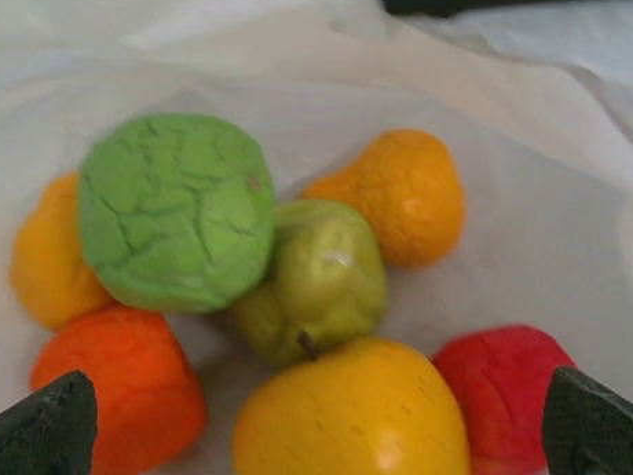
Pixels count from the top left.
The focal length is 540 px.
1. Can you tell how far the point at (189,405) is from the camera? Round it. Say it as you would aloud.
nineteen centimetres
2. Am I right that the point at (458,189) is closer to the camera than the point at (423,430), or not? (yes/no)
no
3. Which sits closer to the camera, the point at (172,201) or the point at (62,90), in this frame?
the point at (172,201)
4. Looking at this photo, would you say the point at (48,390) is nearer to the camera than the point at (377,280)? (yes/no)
yes
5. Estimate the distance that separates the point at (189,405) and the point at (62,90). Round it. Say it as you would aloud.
twenty-four centimetres
